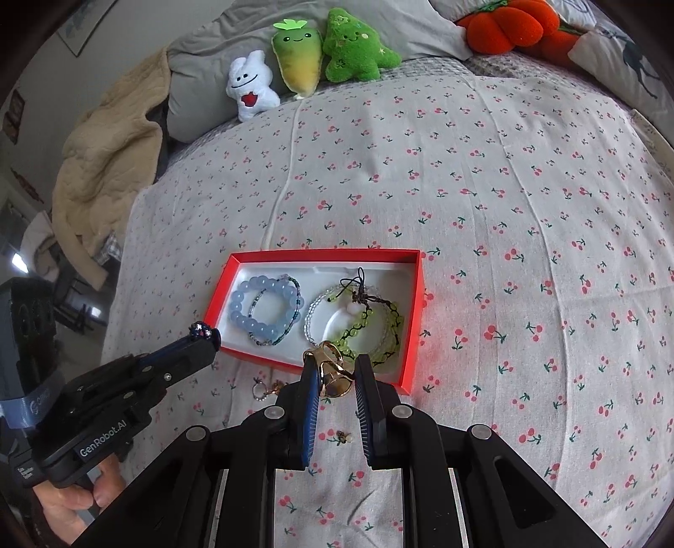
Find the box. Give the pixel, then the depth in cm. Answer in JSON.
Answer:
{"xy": [324, 254], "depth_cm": 20.0}

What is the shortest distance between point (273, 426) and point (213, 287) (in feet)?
0.871

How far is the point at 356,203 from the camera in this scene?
259 millimetres

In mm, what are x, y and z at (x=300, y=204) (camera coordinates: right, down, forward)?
(-45, -110, 291)

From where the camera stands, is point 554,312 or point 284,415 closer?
point 284,415

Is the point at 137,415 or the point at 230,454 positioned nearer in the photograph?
the point at 230,454

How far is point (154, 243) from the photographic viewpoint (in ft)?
1.501

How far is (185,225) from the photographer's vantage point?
39.4 centimetres

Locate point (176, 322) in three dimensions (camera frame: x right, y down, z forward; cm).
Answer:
(-21.6, 3.4, 29.7)

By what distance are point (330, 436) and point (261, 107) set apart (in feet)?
2.071

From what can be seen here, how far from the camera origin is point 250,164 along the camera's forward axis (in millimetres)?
367

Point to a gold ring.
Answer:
[331, 373]

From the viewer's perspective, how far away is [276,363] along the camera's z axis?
0.169 m

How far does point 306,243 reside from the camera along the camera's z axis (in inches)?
10.71

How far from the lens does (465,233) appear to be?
0.211 m

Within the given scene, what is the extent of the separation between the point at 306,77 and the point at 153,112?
0.549m

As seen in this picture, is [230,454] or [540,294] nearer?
[230,454]

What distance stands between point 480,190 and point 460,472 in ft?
0.846

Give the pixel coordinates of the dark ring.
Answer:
[201, 330]

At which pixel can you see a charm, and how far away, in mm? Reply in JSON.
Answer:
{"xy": [262, 389], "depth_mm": 224}

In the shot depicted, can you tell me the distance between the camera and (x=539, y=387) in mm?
140
